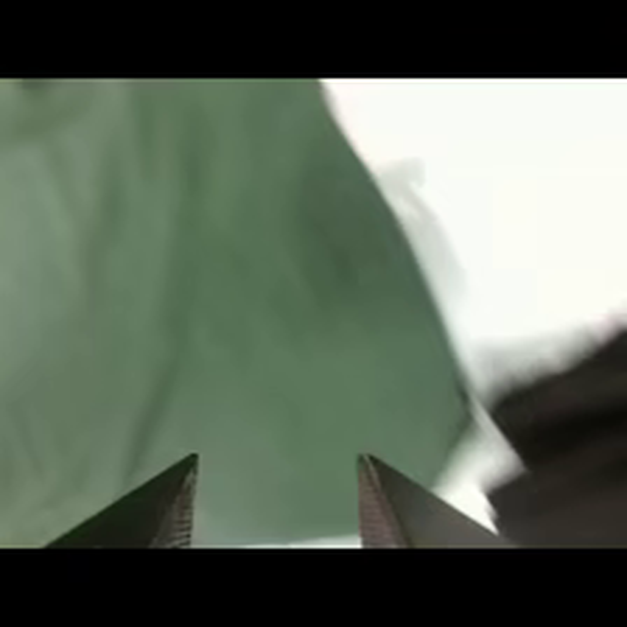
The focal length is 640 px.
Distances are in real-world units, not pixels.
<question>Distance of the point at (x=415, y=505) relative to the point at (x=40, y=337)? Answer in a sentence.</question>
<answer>The 3D distance between the point at (x=40, y=337) and the point at (x=415, y=505) comes to 0.312 m.</answer>
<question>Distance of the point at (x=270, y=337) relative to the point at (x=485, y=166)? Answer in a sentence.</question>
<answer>The 3D distance between the point at (x=485, y=166) and the point at (x=270, y=337) comes to 0.122 m.</answer>
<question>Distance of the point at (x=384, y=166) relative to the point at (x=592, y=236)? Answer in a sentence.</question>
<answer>The 3D distance between the point at (x=592, y=236) and the point at (x=384, y=166) comes to 0.076 m.</answer>
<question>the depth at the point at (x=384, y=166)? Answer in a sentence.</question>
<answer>The estimated depth of the point at (x=384, y=166) from the camera is 0.237 m.</answer>
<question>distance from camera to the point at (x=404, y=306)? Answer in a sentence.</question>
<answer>The range from the camera to the point at (x=404, y=306) is 0.248 m.</answer>
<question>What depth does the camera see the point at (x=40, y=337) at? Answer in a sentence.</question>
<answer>From where the picture was taken, the point at (x=40, y=337) is about 0.405 m away.</answer>
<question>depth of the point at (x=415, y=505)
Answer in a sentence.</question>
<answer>Relative to the camera, the point at (x=415, y=505) sits at a depth of 0.154 m.</answer>
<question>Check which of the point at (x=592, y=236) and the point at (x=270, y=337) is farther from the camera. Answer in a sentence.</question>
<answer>Between the point at (x=592, y=236) and the point at (x=270, y=337), the one lying at greater depth is the point at (x=270, y=337).</answer>
